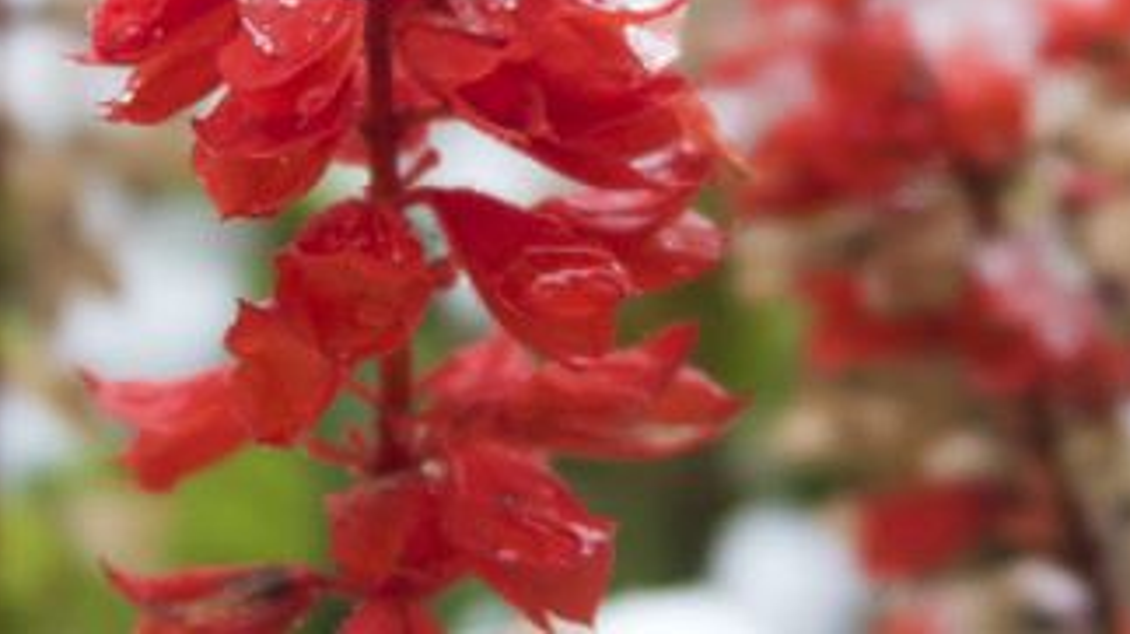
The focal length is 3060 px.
**Which is more close to camera, the red flower cluster at [925, 180] or the plant stem at [386, 190]?**
The plant stem.

